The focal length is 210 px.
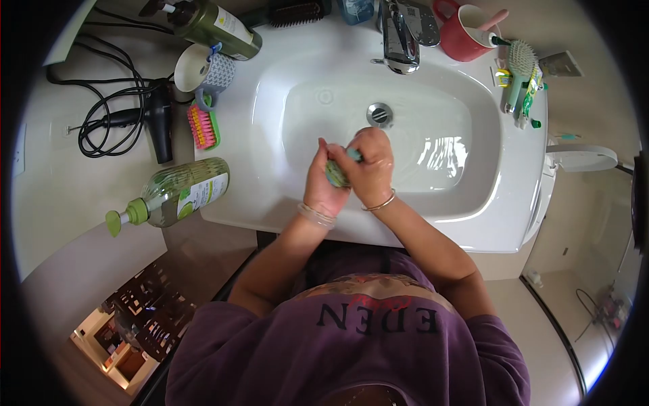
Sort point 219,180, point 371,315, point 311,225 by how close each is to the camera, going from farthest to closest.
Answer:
point 219,180, point 311,225, point 371,315

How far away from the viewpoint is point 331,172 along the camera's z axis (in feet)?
1.079

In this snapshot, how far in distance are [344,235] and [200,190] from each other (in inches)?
10.84

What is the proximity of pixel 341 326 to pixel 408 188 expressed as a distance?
0.360 m

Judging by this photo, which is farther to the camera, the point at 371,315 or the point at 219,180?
the point at 219,180

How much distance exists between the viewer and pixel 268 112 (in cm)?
38.7

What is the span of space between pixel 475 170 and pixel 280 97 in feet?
1.467

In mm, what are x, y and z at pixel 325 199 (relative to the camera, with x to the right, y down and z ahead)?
(-6, -7, 325)

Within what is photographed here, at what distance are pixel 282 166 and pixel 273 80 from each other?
0.192m

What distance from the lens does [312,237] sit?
0.323 meters

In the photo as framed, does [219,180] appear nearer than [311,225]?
No

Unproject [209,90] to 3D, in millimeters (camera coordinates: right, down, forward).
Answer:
(-238, -223, 318)

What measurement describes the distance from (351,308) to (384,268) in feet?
0.573

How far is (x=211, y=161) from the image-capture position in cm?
37.0

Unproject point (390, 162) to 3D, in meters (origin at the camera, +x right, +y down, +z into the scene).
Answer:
(0.086, -0.057, 0.284)

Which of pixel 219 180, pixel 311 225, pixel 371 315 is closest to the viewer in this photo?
pixel 371 315

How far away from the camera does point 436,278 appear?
277 mm

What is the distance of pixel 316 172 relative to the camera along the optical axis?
0.324m

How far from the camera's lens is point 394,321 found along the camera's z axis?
186mm

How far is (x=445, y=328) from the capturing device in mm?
159

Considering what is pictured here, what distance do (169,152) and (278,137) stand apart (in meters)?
0.280

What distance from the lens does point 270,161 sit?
42.0 cm

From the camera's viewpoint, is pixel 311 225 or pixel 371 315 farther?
pixel 311 225
